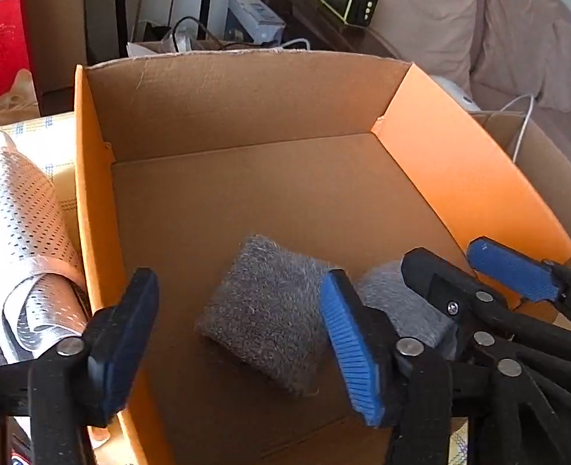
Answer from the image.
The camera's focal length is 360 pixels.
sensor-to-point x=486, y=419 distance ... 6.8 cm
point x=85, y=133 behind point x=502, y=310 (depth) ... 4.6 cm
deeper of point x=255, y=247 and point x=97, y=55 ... point x=97, y=55
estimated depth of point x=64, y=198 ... 22.6 cm
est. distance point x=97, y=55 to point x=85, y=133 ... 79.4 cm
